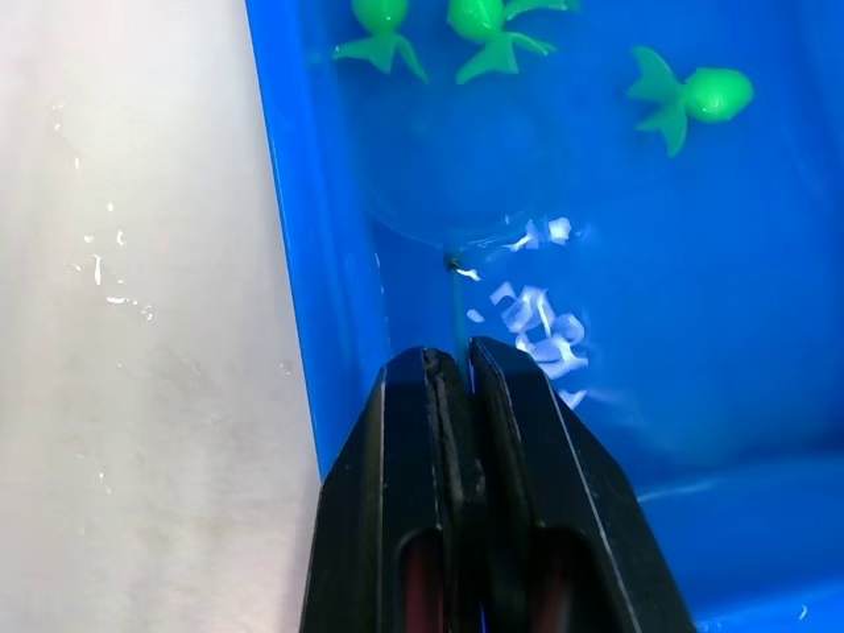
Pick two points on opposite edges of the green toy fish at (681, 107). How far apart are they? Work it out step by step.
True size ≈ 3.0 cm
Opposite edges: (628, 94), (727, 119)
Apparent size = √((727 − 628)² + (119 − 94)²) = 102 px
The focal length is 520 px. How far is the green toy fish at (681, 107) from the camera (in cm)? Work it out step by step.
Depth = focal length × true size / apparent size = 520 × 3.0 / 102 = 15.3 cm
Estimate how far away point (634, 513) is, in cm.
5.8
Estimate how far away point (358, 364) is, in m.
0.106
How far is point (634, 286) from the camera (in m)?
0.148
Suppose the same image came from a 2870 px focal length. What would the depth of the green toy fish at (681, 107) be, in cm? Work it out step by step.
Depth = focal length × true size / apparent size = 2870 × 3.0 / 102 = 84.4 cm
